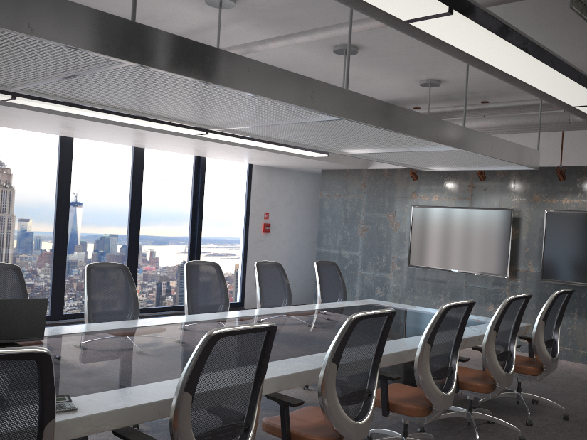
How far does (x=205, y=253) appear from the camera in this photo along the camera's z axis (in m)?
10.4

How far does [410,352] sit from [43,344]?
2.44m

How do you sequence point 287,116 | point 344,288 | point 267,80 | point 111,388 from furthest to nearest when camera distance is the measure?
point 344,288
point 287,116
point 267,80
point 111,388

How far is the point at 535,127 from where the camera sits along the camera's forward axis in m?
6.98

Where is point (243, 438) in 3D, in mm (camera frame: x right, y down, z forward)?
(-223, 977, 2817)

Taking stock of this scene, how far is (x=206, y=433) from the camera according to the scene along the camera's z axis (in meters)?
2.66

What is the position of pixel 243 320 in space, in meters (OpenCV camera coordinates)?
(-0.42, 0.84, 5.29)

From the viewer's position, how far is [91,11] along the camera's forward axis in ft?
9.15

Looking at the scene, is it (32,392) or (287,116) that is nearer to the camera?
(32,392)

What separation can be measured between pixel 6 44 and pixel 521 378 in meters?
4.86

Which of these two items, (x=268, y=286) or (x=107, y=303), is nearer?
(x=107, y=303)

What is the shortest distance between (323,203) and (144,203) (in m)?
3.16

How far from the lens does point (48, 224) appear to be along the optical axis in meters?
8.49

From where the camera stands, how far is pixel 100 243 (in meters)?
9.08

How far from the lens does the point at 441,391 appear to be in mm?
4031

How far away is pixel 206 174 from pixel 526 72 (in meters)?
7.56

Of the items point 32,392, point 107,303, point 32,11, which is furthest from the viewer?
point 107,303

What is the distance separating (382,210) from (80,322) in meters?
4.90

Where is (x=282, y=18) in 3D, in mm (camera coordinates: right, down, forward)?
(-92, -1747, 5469)

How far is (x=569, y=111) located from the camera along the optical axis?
19.5 feet

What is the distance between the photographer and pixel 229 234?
10801 mm

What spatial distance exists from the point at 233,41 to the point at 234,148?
249 centimetres

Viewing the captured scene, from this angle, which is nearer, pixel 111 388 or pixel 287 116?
pixel 111 388
